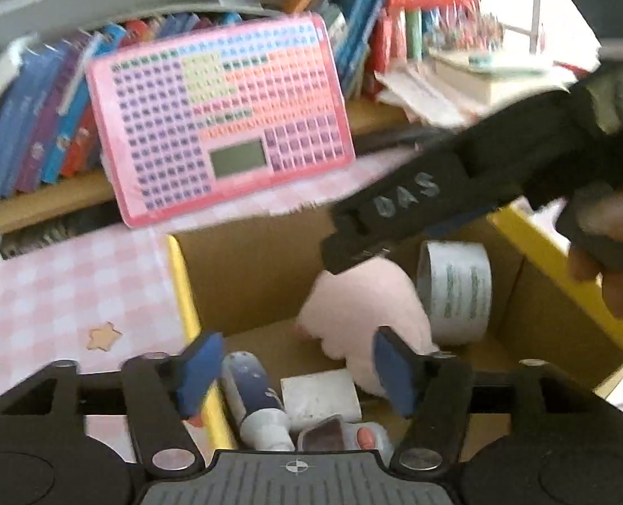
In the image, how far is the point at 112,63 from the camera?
0.431m

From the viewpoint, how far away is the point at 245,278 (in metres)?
0.323

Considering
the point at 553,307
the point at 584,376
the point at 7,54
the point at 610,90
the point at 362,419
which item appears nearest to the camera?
the point at 610,90

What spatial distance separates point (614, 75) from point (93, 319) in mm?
433

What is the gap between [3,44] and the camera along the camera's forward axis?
0.503 m

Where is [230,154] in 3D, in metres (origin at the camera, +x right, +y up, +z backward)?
(-0.102, 0.123, -0.513)

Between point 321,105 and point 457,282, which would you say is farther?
point 321,105

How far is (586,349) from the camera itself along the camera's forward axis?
232 mm

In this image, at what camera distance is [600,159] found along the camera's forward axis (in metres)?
0.099

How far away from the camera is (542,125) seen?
99 mm

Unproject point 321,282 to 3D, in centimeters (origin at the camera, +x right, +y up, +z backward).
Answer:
(0.7, -2.2, -30.7)

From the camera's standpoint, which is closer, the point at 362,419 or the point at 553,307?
the point at 553,307

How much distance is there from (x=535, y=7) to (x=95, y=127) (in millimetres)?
748

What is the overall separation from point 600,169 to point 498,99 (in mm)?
463

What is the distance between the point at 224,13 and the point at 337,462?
56.3cm

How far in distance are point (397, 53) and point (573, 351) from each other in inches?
21.92

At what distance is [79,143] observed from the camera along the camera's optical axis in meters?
0.501

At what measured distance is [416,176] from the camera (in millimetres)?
122

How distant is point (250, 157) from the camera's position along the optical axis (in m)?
0.523

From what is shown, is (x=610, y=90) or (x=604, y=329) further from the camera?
(x=604, y=329)

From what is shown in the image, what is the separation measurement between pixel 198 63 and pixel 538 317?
0.461 m

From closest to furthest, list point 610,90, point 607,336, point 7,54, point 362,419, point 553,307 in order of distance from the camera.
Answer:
point 610,90
point 607,336
point 553,307
point 362,419
point 7,54

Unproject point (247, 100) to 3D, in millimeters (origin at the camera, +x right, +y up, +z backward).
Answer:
(-80, 192, -505)
